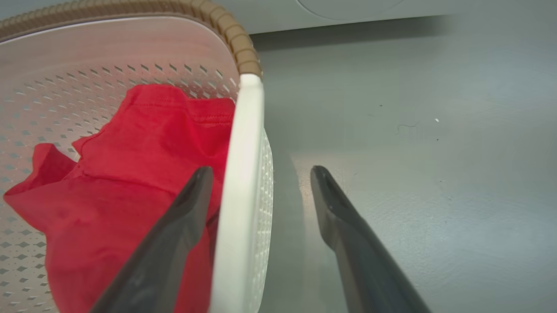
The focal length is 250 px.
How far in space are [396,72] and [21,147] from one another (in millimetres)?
383

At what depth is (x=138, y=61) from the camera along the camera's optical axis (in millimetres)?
182

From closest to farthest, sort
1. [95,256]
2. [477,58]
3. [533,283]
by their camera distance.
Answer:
[95,256] → [533,283] → [477,58]

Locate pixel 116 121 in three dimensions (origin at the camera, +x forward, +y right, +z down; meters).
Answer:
(0.179, -0.119, -0.026)

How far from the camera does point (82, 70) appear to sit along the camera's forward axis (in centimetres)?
19.7

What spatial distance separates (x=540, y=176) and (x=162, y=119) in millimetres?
314

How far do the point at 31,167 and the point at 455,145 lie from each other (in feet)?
1.352

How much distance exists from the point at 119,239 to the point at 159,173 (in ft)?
0.145

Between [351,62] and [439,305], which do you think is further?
[351,62]

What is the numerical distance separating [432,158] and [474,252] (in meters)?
0.086

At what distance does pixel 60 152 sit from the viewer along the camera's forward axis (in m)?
0.239

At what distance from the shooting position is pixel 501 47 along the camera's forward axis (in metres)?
0.258

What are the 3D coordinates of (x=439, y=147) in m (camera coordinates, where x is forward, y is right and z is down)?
(0.237, 0.150, -0.009)

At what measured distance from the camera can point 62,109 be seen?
23.0 centimetres

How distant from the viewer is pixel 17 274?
0.202 meters

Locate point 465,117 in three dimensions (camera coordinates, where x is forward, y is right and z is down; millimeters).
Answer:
(242, 178, -37)

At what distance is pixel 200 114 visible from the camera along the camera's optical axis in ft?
0.574

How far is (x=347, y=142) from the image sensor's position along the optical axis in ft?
0.835

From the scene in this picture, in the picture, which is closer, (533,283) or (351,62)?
(533,283)

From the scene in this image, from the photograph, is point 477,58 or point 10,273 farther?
point 477,58

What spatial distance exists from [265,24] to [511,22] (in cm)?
26.0

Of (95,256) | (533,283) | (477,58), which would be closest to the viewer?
(95,256)

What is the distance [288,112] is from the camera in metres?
0.276
